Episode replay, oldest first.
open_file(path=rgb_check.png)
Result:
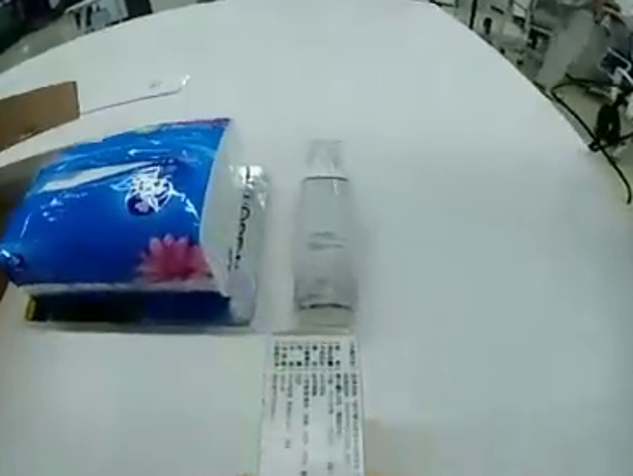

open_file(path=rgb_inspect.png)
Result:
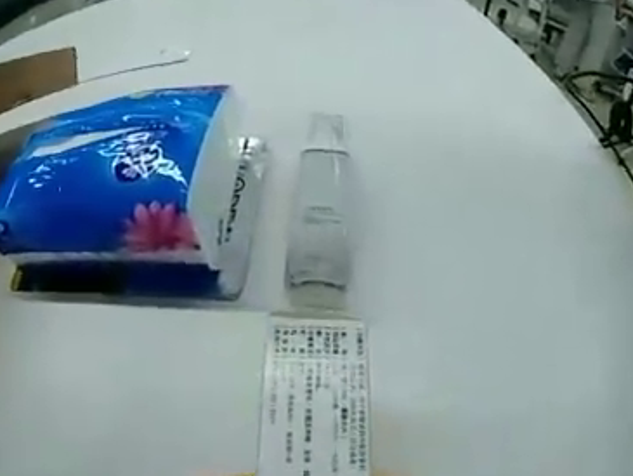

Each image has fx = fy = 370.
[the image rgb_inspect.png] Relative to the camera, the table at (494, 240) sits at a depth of 20.1 cm.
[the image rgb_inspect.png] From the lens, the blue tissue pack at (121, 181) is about 13.8 cm away.
